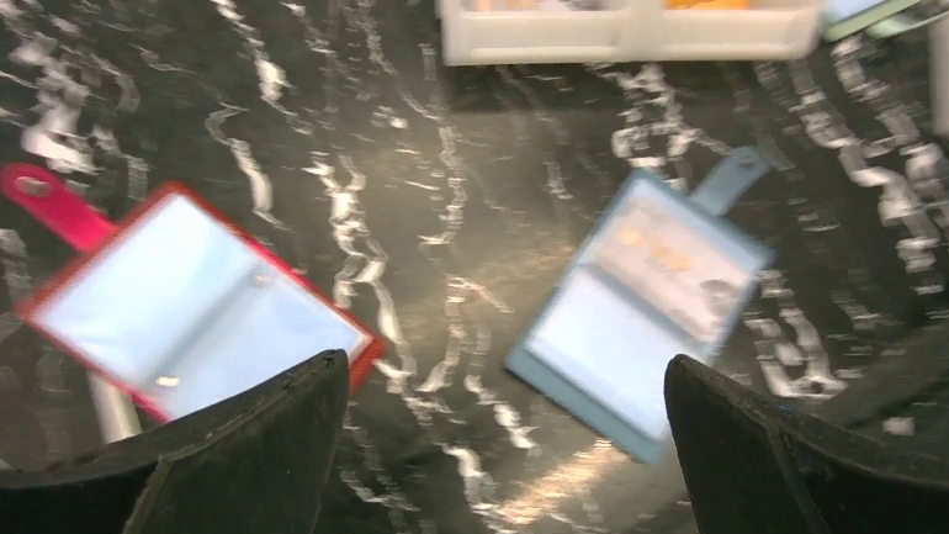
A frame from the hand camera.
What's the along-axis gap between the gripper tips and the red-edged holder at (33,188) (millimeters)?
approx. 155 millimeters
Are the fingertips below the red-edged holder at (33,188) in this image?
yes
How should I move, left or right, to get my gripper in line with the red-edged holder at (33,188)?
left
